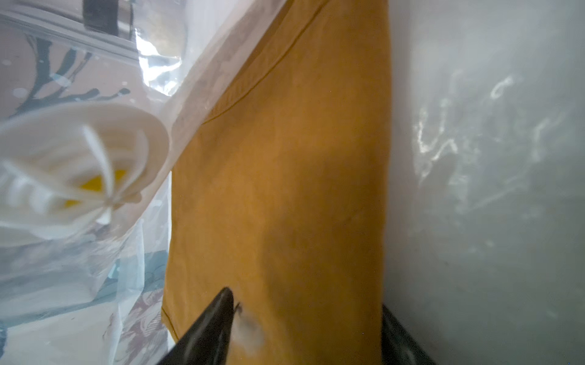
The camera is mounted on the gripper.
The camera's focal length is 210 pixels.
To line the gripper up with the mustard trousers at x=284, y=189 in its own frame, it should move 0.5 cm to the left and 3.5 cm up.
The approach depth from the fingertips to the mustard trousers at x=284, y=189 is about 3.3 cm.
